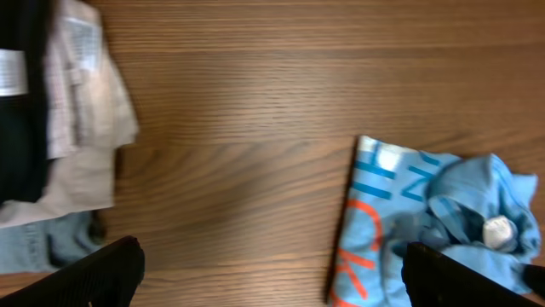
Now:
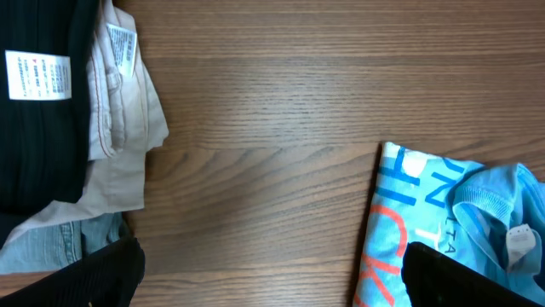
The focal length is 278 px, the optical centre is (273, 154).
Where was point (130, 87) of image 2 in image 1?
[96, 83]
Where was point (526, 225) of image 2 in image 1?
[503, 216]
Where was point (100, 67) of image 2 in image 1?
[58, 62]
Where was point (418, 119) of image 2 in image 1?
[395, 113]
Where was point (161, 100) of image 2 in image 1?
[131, 96]
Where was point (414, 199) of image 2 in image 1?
[389, 193]
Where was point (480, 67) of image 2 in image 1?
[457, 60]
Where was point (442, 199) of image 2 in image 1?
[418, 193]
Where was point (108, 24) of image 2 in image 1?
[66, 17]
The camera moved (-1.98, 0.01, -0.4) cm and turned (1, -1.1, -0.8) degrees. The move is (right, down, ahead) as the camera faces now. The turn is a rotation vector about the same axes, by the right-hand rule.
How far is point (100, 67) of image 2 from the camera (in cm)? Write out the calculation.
Match in image 1: (58, 62)
Lens distortion: small
With the camera's turn undone = (58, 62) rotated by (-1, 1.1, 0.8) degrees = (69, 66)
Parallax in x = 69 − 100 = -31 px
Pixels from centre = 69 − 273 = -204 px
Depth = (focal length × move right − pixels from centre × move ahead) / parallax = (278 × (-1.98) − (-204) × (-0.4)) / (-31) = (-550.44 − 81.6) / (-31) = -632.04 / (-31) = 20.4 cm
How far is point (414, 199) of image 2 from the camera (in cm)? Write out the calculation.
Match in image 1: (389, 193)
Lens distortion: small
With the camera's turn undone = (389, 193) rotated by (-1, 1.1, 0.8) degrees = (395, 200)
Parallax in x = 395 − 414 = -19 px
Pixels from centre = 395 − 273 = 122 px
Depth = (focal length × move right − pixels from centre × move ahead) / parallax = (278 × (-1.98) − 122 × (-0.4)) / (-19) = (-550.44 − (-48.8)) / (-19) = -501.64 / (-19) = 26.4 cm
